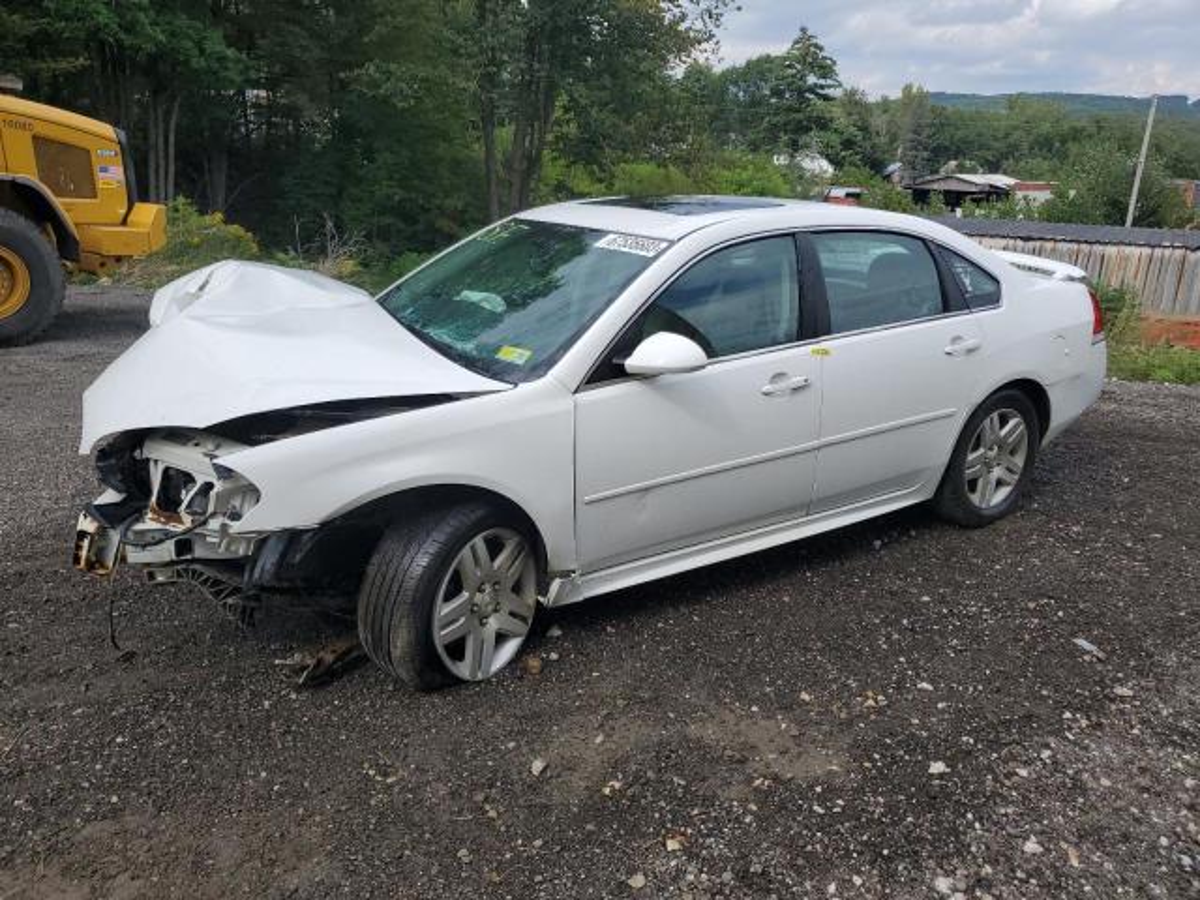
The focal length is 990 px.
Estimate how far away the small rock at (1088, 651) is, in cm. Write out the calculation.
Edge pixels: (1072, 640), (1106, 659)
Actual span ≈ 15.0 cm
Apparent span = √((1106 - 1072)² + (659 - 640)²) = 39 px
Distance from the camera = focal length · actual span / apparent span = 990 · 15.0 / 39 = 380.8 cm
